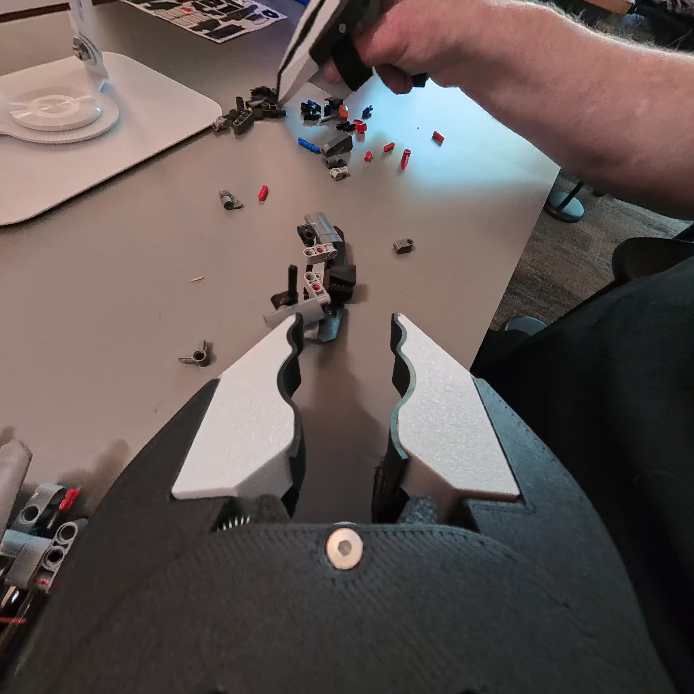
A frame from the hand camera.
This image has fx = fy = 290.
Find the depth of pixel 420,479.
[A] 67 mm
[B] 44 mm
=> [A]
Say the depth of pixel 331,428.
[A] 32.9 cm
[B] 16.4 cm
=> [B]
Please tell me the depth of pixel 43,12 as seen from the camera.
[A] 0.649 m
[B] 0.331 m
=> [B]
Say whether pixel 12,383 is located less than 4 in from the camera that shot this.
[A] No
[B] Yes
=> [A]
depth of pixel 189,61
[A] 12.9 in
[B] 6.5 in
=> [A]
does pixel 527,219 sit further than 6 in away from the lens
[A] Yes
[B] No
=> [A]
